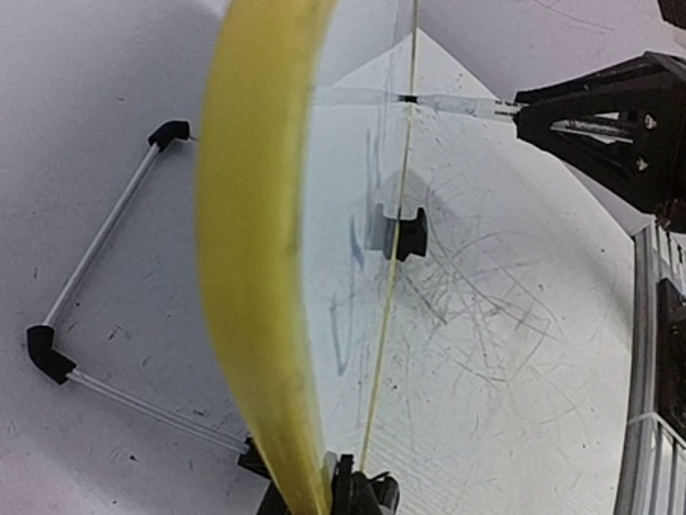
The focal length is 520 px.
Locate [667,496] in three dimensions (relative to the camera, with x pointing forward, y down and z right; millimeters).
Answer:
(334, 197, 264)

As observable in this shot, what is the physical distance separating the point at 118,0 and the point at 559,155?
0.31 meters

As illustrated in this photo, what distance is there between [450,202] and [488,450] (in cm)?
18.9

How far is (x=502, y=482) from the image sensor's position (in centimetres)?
27.5

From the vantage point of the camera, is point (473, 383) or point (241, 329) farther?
point (473, 383)

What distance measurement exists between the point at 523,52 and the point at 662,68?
36.5 centimetres

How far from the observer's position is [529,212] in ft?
1.47

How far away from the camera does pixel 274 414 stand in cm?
5.0

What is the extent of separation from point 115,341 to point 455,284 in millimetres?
221

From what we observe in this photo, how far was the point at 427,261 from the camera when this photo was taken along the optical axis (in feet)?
1.11

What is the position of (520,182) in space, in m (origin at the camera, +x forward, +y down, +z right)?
(0.469, -0.070, 0.169)

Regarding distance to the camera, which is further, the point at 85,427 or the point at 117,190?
the point at 117,190

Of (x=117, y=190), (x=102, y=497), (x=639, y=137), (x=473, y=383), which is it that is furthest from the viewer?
(x=473, y=383)

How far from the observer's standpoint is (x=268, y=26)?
0.03m

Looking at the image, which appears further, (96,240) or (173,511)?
(96,240)

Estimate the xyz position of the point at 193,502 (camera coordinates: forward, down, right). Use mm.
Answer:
(187, 100, -60)

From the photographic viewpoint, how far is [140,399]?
198mm

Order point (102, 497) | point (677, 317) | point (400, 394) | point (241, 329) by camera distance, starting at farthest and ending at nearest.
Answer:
1. point (677, 317)
2. point (400, 394)
3. point (102, 497)
4. point (241, 329)

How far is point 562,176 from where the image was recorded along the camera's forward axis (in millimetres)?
534

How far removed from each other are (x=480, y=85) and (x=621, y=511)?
0.45 metres

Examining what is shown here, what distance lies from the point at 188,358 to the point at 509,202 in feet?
1.05

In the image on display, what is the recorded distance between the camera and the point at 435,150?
0.42 m

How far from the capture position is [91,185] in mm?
234
